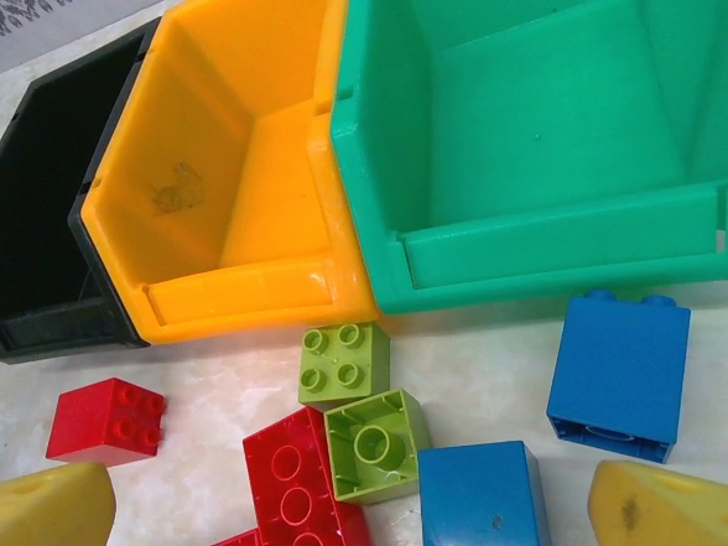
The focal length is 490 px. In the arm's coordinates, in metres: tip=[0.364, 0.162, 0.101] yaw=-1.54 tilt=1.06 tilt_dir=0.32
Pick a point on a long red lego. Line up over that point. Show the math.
Long red lego: pixel (306, 508)
Going straight down, the gripper lands at: (443, 519)
Gap right in the picture ≈ -0.054 m
Gap up in the picture ≈ 0.008 m
Picture right, in the arm's axes = (cos(yaw), sin(yaw)) = (cos(-1.54), sin(-1.54)) = (0.031, -1.000)
Picture up, in the arm's axes = (-sin(yaw), cos(yaw)) = (1.000, 0.031)
Move = gap right * picture right + gap up * picture up = -0.054 * (0.031, -1.000) + 0.008 * (1.000, 0.031) = (0.006, 0.054) m
New position = tip + move = (0.364, 0.162) + (0.006, 0.054) = (0.370, 0.216) m
Length of the move = sqrt(0.006^2 + 0.054^2) = 0.054 m
Lined up to begin with (within 0.02 m)? 0.054 >= 0.02, so no
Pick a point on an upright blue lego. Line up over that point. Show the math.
Upright blue lego: pixel (620, 372)
Going straight down, the gripper lands at: (443, 519)
Gap right in the picture ≈ 0.054 m
Gap up in the picture ≈ 0.034 m
Picture right, in the arm's axes = (cos(yaw), sin(yaw)) = (cos(-1.54), sin(-1.54)) = (0.031, -1.000)
Picture up, in the arm's axes = (-sin(yaw), cos(yaw)) = (1.000, 0.031)
Move = gap right * picture right + gap up * picture up = 0.054 * (0.031, -1.000) + 0.034 * (1.000, 0.031) = (0.036, -0.053) m
New position = tip + move = (0.364, 0.162) + (0.036, -0.053) = (0.400, 0.109) m
Length of the move = sqrt(0.036^2 + (-0.053)^2) = 0.064 m
Lined up to begin with (within 0.02 m)? 0.064 >= 0.02, so no
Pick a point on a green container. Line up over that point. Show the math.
Green container: pixel (535, 235)
Going straight down, the gripper lands at: (443, 519)
Gap right in the picture ≈ 0.041 m
Gap up in the picture ≈ 0.079 m
Picture right, in the arm's axes = (cos(yaw), sin(yaw)) = (cos(-1.54), sin(-1.54)) = (0.031, -1.000)
Picture up, in the arm's axes = (-sin(yaw), cos(yaw)) = (1.000, 0.031)
Move = gap right * picture right + gap up * picture up = 0.041 * (0.031, -1.000) + 0.079 * (1.000, 0.031) = (0.080, -0.039) m
New position = tip + move = (0.364, 0.162) + (0.080, -0.039) = (0.444, 0.123) m
Length of the move = sqrt(0.080^2 + (-0.039)^2) = 0.089 m
Lined up to begin with (within 0.02 m)? 0.089 >= 0.02, so no
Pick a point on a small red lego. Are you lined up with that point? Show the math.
Small red lego: pixel (108, 421)
Going straight down, the gripper lands at: (443, 519)
Gap right in the picture ≈ -0.151 m
Gap up in the picture ≈ 0.048 m
Picture right, in the arm's axes = (cos(yaw), sin(yaw)) = (cos(-1.54), sin(-1.54)) = (0.031, -1.000)
Picture up, in the arm's axes = (-sin(yaw), cos(yaw)) = (1.000, 0.031)
Move = gap right * picture right + gap up * picture up = -0.151 * (0.031, -1.000) + 0.048 * (1.000, 0.031) = (0.043, 0.152) m
New position = tip + move = (0.364, 0.162) + (0.043, 0.152) = (0.407, 0.314) m
Length of the move = sqrt(0.043^2 + 0.152^2) = 0.158 m
Lined up (within 0.02 m)? 0.158 >= 0.02, so no
